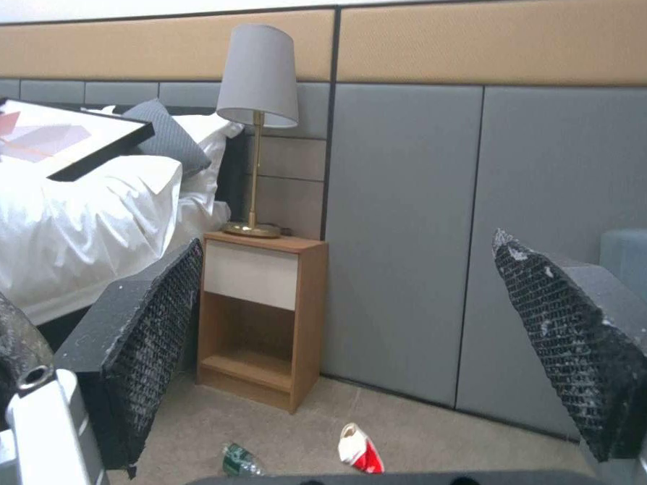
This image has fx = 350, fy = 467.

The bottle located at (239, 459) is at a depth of 2.9 feet.
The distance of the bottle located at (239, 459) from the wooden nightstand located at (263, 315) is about 1.8 feet.
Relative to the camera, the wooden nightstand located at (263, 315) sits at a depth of 4.6 feet.
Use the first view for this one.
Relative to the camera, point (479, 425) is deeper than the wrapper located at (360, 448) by 0.7 feet.
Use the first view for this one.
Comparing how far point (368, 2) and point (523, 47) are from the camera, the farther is point (368, 2).
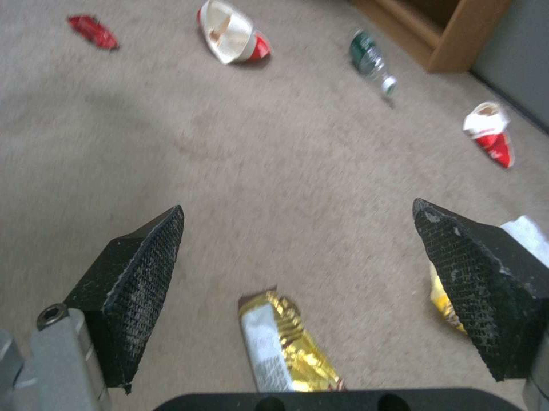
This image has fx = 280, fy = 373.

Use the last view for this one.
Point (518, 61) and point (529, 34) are 0.2 feet apart.
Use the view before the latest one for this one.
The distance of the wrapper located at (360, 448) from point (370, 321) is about 1.3 feet.
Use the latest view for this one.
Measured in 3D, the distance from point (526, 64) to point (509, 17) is 0.4 feet.
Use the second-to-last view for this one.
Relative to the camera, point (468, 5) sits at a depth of 4.1 feet.
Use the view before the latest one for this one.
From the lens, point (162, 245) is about 3.1 feet away.
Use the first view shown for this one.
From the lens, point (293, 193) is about 4.6 feet away.
